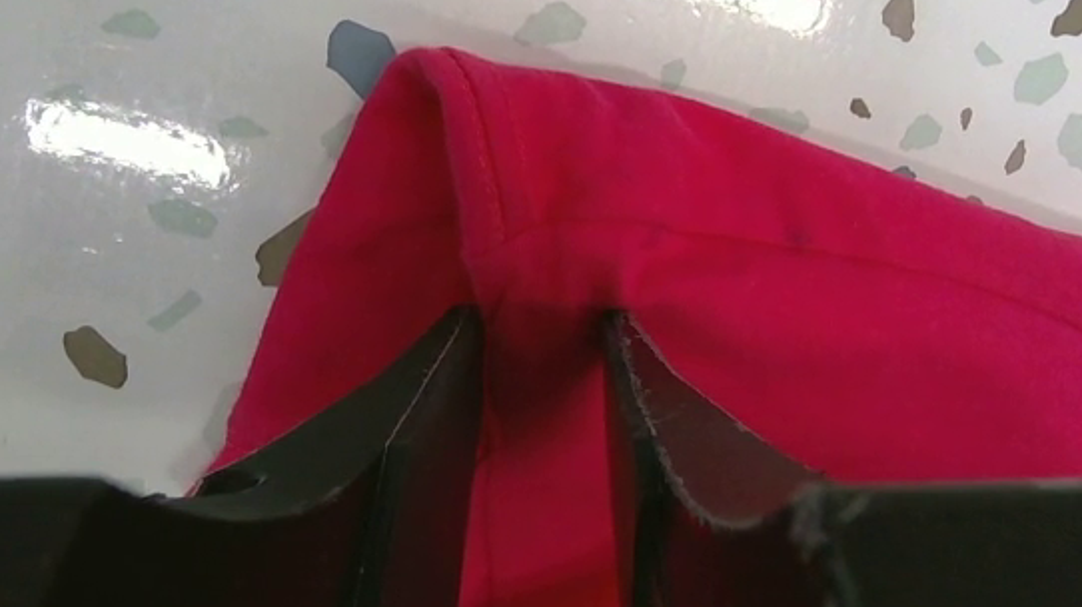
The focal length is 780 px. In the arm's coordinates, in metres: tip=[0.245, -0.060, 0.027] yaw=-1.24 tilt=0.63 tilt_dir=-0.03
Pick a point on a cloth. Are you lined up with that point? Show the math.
Cloth: pixel (901, 334)
Spot straight below the gripper: (537, 318)
Gap right in the picture ≈ 0.083 m
Gap up in the picture ≈ -0.013 m
Picture right, in the arm's axes = (cos(yaw), sin(yaw)) = (cos(-1.24), sin(-1.24)) = (0.325, -0.946)
Picture up, in the arm's axes = (-sin(yaw), cos(yaw)) = (0.946, 0.325)
Move = gap right × picture right + gap up × picture up = 0.083 × (0.325, -0.946) + (-0.013) × (0.946, 0.325) = (0.015, -0.083) m
Goal = tip + move = (0.245, -0.060) + (0.015, -0.083) = (0.260, -0.143) m
Distance to move = √(0.015² + (-0.083)²) = 0.084 m
Lined up (within 0.02 m)? 0.084 ≥ 0.02, so no
